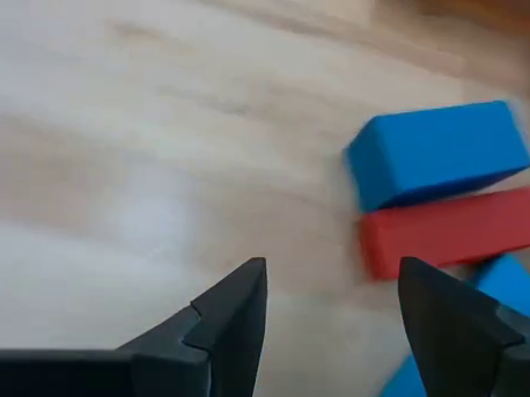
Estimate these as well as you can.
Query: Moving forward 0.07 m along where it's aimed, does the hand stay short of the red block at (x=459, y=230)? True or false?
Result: false
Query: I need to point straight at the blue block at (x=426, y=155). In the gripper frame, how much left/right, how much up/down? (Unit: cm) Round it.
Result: right by 3; up by 3
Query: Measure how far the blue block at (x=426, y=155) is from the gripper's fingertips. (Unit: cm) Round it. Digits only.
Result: 6
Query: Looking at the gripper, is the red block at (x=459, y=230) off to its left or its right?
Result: right
